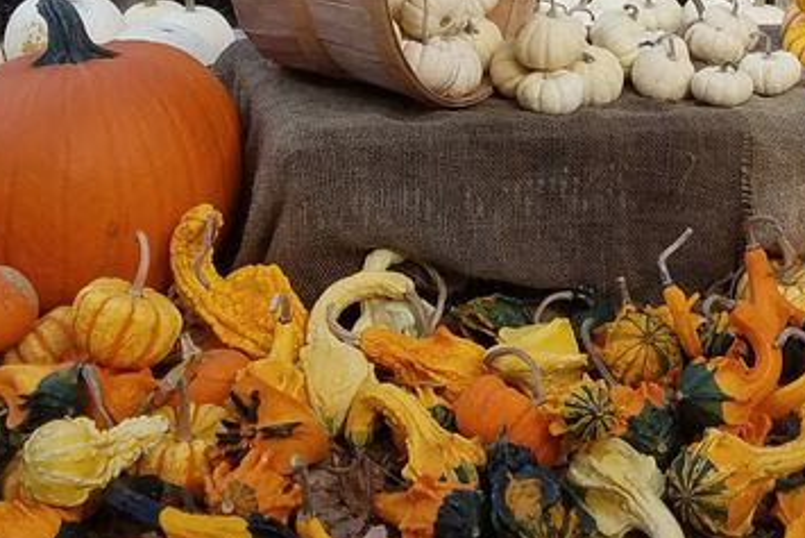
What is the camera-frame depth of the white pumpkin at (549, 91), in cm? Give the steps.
Opposite edges: (513, 91), (586, 91)
Real size parallel to the image plane ~ 12.4 cm
Size in the image = 586 - 513 = 73 px
Focal length ~ 1600 px
Distance = focal length * real size / size in the image = 1600 * 12.4 / 73 = 271.8 cm
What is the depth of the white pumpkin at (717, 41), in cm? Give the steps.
Opposite edges: (684, 37), (759, 37)
Real size parallel to the image plane ~ 13.7 cm
Size in the image = 759 - 684 = 75 px
Distance = focal length * real size / size in the image = 1600 * 13.7 / 75 = 292.3 cm
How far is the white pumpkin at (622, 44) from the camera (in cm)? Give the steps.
Opposite edges: (595, 19), (640, 54)
Real size parallel to the image plane ~ 10.2 cm
Size in the image = sqrt((640 - 595)**2 + (54 - 19)**2) = 57 px
Distance = focal length * real size / size in the image = 1600 * 10.2 / 57 = 286.3 cm
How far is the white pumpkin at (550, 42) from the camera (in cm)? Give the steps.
Opposite edges: (513, 45), (588, 45)
Real size parallel to the image plane ~ 13.0 cm
Size in the image = 588 - 513 = 75 px
Distance = focal length * real size / size in the image = 1600 * 13.0 / 75 = 277.3 cm
